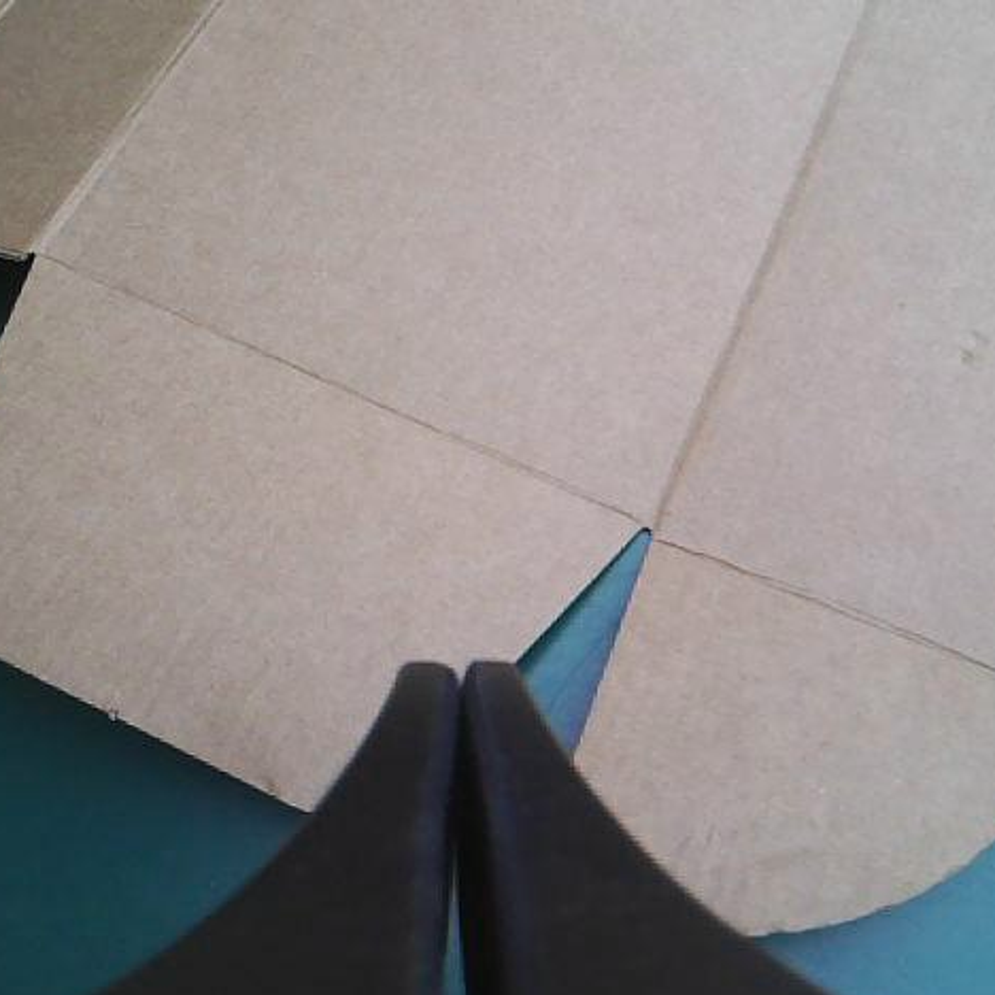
[request] Relative to my fingertips, how far to the side is the box at (470,237) in cm? Format: JSON Positive means right.
[reply] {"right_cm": 0.5}
[request] Depth to the box at (470,237), please. Measure in cm. Format: JSON
[reply] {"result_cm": 29.6}
[request] The box at (470,237) - up or down from the tool axis in the wrist image? Format: JSON
[reply] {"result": "up"}
